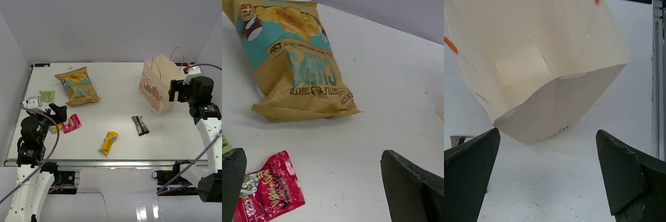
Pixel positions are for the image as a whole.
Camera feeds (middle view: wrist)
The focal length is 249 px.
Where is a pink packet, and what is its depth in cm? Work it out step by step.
Pixel: (267, 191)
Edges: (252, 172), (274, 217)
Apparent size = √((274 − 252)² + (217 − 172)²) = 50 px
Actual size ≈ 7.2 cm
Depth = focal length × actual size ÷ apparent size = 249 × 7.2 ÷ 50 = 35.9 cm
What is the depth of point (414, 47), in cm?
70.7
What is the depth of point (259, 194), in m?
0.351
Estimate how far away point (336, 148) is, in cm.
45.1
